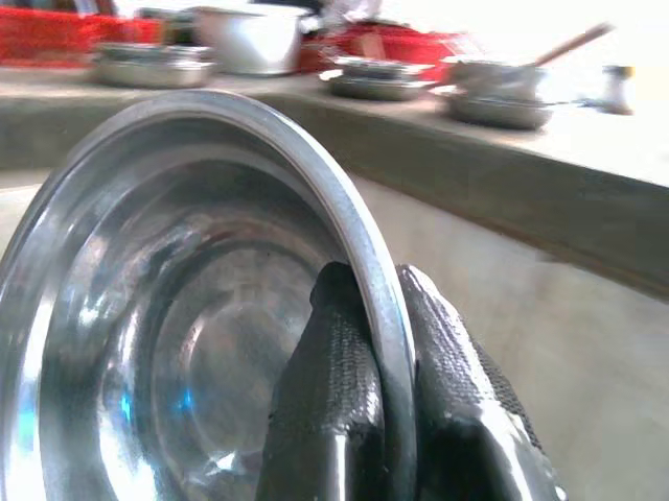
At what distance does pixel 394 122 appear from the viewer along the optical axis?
53.9 centimetres

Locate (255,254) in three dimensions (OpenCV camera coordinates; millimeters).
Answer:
(-25, 3, 137)

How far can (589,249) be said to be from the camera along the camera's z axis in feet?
1.25

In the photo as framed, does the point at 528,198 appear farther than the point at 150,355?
Yes

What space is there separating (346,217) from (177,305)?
0.331 ft

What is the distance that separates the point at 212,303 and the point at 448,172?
1.308 feet

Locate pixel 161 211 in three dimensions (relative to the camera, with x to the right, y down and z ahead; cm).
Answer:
(-5.6, -1.1, 13.8)

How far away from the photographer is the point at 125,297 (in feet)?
0.48

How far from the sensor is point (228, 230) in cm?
13.9

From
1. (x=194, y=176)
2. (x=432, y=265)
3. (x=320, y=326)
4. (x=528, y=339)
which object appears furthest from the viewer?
(x=432, y=265)

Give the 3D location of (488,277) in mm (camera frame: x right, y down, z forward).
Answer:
(177, 37, 484)

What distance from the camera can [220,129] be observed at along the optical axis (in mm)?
103

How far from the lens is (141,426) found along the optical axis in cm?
14.3

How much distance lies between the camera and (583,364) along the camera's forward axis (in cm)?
41.3

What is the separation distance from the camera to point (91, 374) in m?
0.14

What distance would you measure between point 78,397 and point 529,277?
41.6 centimetres

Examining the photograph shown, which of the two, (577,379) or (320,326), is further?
(577,379)

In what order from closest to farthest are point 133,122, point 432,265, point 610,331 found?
1. point 133,122
2. point 610,331
3. point 432,265

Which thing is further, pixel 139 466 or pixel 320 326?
pixel 139 466

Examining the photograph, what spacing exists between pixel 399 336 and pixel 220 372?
0.09 metres

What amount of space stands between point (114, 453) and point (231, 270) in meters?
0.07

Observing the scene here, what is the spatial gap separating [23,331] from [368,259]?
125mm

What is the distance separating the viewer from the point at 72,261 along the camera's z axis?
13.7cm
